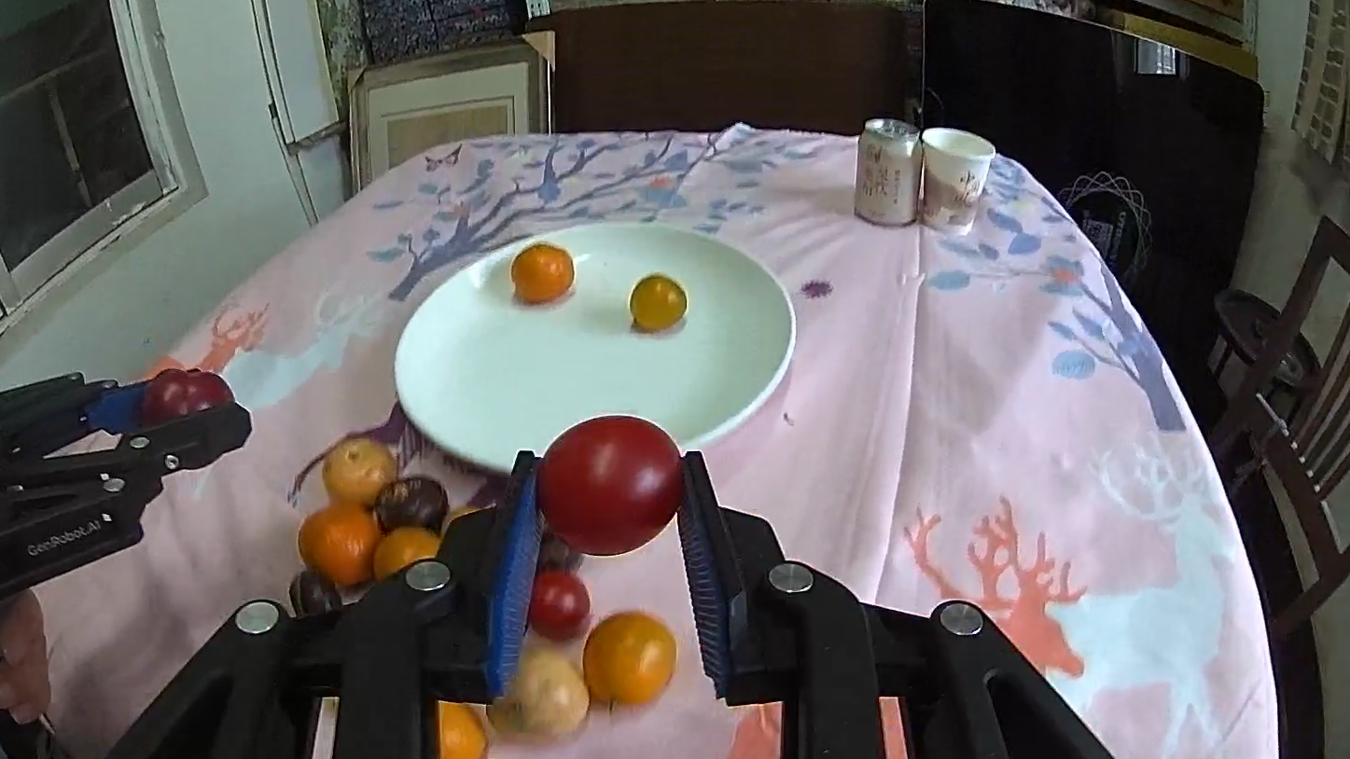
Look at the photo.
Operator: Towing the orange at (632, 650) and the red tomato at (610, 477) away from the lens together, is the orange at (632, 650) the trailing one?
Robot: No
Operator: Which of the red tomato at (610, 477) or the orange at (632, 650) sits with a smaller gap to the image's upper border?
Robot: The red tomato
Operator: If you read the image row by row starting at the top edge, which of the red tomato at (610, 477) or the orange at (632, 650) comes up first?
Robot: The red tomato
